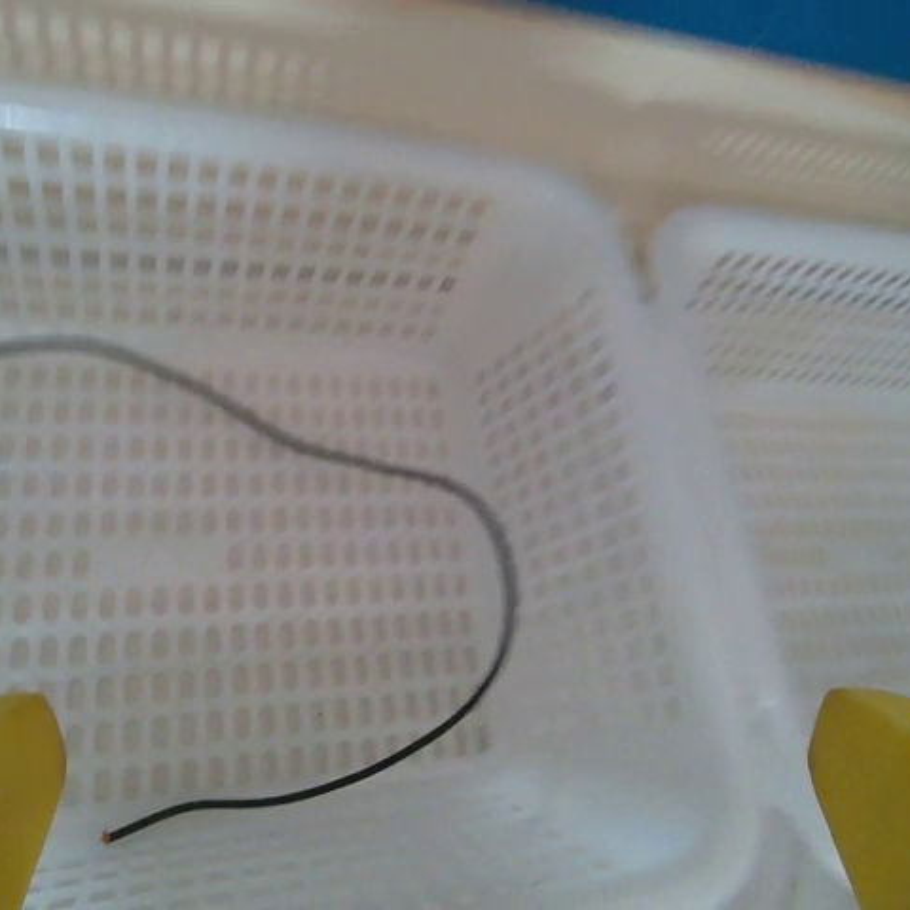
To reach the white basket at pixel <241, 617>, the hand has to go left.
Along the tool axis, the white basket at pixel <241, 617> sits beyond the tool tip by 6.5in.
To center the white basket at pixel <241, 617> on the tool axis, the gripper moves 2.9in left and 4.4in down.
